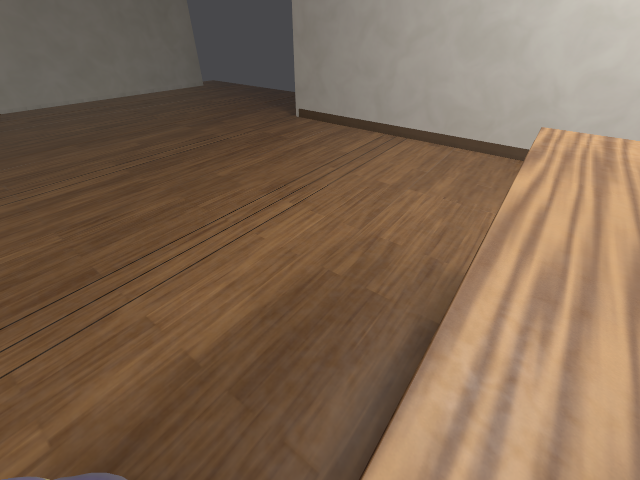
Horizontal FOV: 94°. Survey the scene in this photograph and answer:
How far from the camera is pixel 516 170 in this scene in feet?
9.058

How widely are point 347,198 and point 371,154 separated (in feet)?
3.391

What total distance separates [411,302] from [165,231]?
1541 mm

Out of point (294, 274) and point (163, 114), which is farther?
point (163, 114)

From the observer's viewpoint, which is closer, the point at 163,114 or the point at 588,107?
the point at 588,107

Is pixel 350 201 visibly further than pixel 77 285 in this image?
Yes

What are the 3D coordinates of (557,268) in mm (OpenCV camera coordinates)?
(383, 46, 481)

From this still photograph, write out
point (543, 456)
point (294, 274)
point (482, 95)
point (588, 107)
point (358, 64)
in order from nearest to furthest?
1. point (543, 456)
2. point (294, 274)
3. point (588, 107)
4. point (482, 95)
5. point (358, 64)

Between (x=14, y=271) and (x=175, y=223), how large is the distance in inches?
32.29

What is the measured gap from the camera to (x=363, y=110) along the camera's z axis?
12.196 feet

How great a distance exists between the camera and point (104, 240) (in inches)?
71.46

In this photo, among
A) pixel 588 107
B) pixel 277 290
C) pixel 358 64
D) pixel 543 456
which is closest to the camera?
pixel 543 456

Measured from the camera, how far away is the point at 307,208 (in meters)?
2.154

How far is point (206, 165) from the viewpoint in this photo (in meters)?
2.810

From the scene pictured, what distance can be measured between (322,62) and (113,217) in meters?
3.057

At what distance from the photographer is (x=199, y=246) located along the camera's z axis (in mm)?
1772

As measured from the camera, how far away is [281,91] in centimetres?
609.9

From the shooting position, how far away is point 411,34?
303.0cm

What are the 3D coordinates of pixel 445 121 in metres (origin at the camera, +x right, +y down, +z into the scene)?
(1.355, -1.279, 3.215)

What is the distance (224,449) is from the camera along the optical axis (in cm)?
92.1

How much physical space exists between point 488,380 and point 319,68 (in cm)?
420.6

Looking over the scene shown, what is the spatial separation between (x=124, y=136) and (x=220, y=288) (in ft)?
10.200

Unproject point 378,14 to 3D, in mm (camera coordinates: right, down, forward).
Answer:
(614, -2366, 3125)
